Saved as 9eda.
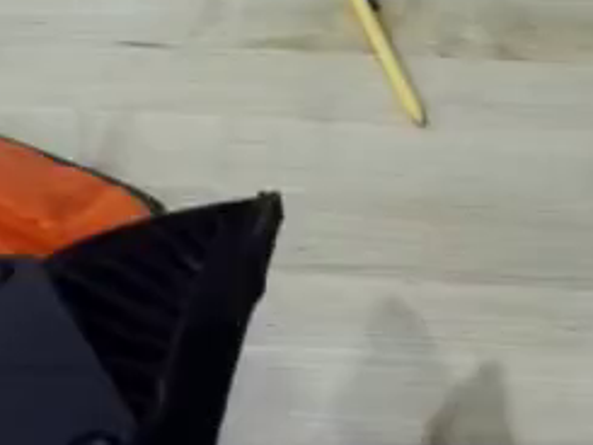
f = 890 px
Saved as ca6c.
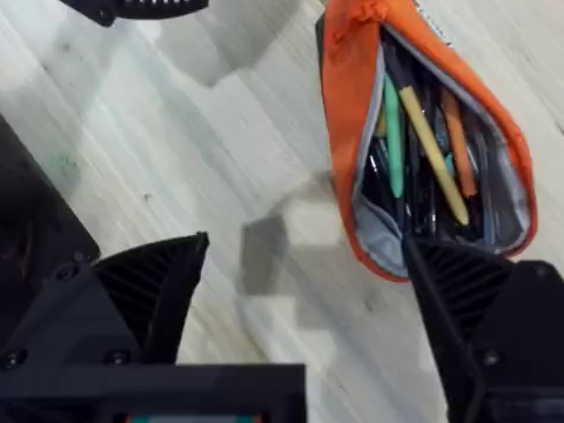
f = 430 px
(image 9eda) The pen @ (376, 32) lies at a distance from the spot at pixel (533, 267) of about seventeen centimetres.
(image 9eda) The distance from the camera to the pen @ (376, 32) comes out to fifty-three centimetres.
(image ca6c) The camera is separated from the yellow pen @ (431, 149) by thirty-one centimetres.
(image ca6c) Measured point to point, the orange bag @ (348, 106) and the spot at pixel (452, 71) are seven centimetres apart.
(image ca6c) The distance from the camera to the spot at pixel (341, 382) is thirty-eight centimetres.
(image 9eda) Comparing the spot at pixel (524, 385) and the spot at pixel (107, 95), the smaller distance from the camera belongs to the spot at pixel (524, 385).
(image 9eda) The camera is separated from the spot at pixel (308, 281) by fifty centimetres.
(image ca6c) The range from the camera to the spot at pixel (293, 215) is thirty-eight centimetres.
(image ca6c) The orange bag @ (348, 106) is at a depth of thirty centimetres.
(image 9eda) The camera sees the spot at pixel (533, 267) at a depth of forty-seven centimetres.
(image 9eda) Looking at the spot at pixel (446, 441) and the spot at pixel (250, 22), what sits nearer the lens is the spot at pixel (446, 441).
